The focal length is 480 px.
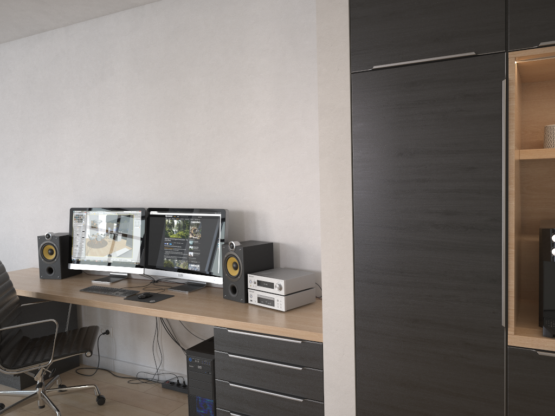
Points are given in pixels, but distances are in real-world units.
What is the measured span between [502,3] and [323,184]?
3.17ft

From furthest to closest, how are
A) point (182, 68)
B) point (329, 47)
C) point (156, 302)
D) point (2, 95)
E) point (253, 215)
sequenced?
point (2, 95), point (182, 68), point (253, 215), point (156, 302), point (329, 47)

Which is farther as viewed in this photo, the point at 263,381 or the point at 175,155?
the point at 175,155

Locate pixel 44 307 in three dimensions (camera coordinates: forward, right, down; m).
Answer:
(3.59, -1.74, 0.74)

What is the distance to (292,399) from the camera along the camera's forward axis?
2272 mm

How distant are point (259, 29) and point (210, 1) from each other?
0.44 metres

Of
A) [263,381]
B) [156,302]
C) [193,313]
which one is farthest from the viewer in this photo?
[156,302]

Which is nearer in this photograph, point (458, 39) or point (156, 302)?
point (458, 39)

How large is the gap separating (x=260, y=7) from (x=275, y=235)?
139 cm

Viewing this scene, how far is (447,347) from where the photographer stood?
192 centimetres

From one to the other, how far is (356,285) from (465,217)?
54cm

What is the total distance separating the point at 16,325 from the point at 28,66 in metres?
2.35

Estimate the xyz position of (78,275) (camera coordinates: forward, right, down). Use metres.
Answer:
(3.73, -1.54, 0.53)

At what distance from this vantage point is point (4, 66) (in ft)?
13.7

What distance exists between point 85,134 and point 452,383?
10.2ft

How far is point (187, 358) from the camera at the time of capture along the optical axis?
2.64 metres

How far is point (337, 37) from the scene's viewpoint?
206 cm

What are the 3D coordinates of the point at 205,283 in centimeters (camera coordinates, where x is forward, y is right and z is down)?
(322, -48, 51)

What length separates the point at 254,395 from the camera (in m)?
2.40

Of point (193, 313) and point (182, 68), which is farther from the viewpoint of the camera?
point (182, 68)

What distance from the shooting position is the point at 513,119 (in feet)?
5.76

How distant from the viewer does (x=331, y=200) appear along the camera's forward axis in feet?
6.95

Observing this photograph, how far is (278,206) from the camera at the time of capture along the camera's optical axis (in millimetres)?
2939
